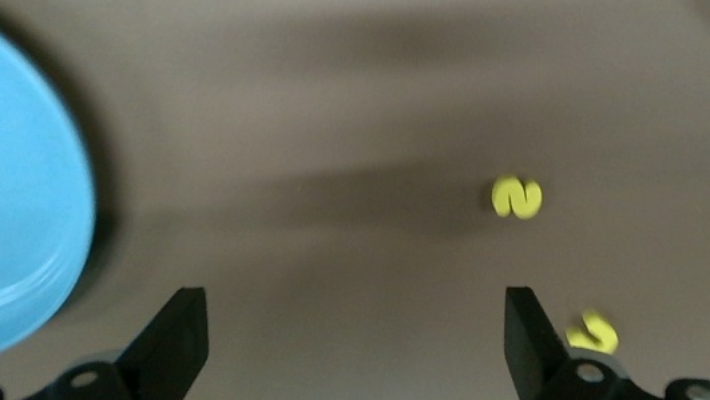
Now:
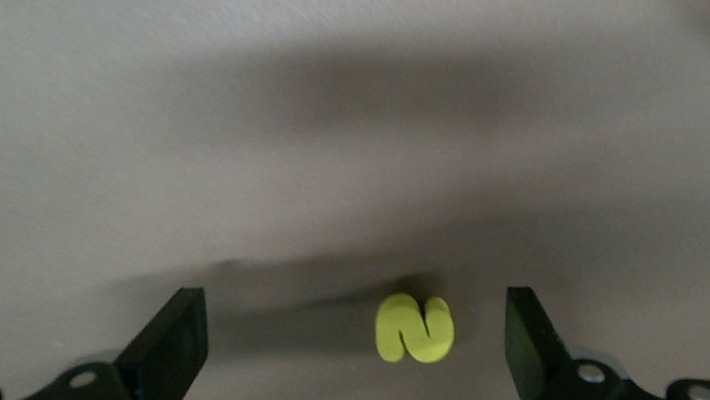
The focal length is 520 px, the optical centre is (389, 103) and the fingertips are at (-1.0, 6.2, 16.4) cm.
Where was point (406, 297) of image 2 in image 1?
[513, 175]
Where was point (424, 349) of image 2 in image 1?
[521, 210]
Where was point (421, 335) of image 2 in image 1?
[522, 199]
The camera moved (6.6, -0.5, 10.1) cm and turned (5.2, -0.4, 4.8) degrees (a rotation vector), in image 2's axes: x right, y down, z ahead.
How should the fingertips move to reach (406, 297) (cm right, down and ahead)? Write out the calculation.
In image 1: (513, 175)
Lens distortion: small
With the camera's turn undone = (513, 175) rotated by (-5.2, 0.4, -4.8) degrees = (527, 213)
Shift in x = 527 − 406 = 121 px
Pixels from centre = 527 − 389 = 138 px
Depth = (focal length × move right − pixels from centre × move ahead) ÷ shift = (520 × 6.6 − 138 × 10.1) ÷ 121 = (3432 − 1393.8) ÷ 121 = 2038.2 ÷ 121 = 16.8 cm
Right of the camera = (x − centre x) × depth ÷ focal length = (406 − 389) × 16.8 ÷ 520 = 0.5 cm
Down from the camera = (y − centre y) × depth ÷ focal length = (297 − 103) × 16.8 ÷ 520 = 6.3 cm
Offset = (right, down, depth) − fingertips = (0.5, 6.3, 16.8) − (-1.0, 6.2, 16.4) = (1.5, 0.1, 0.4) cm
Between the fingers? yes
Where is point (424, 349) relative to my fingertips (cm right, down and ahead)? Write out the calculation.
In image 1: (521, 210)
Lens distortion: small
With the camera's turn undone = (521, 210) rotated by (-5.2, 0.4, -4.8) degrees = (539, 248)
Shift in x = 539 − 424 = 115 px
Pixels from centre = 539 − 389 = 150 px
Depth = (focal length × move right − pixels from centre × move ahead) ÷ shift = (520 × 6.6 − 150 × 10.1) ÷ 115 = (3432 − 1515) ÷ 115 = 1917 ÷ 115 = 16.7 cm
Right of the camera = (x − centre x) × depth ÷ focal length = (424 − 389) × 16.7 ÷ 520 = 1.1 cm
Down from the camera = (y − centre y) × depth ÷ focal length = (349 − 103) × 16.7 ÷ 520 = 7.9 cm
Offset = (right, down, depth) − fingertips = (1.1, 7.9, 16.7) − (-1.0, 6.2, 16.4) = (2.1, 1.7, 0.3) cm
Between the fingers? maybe
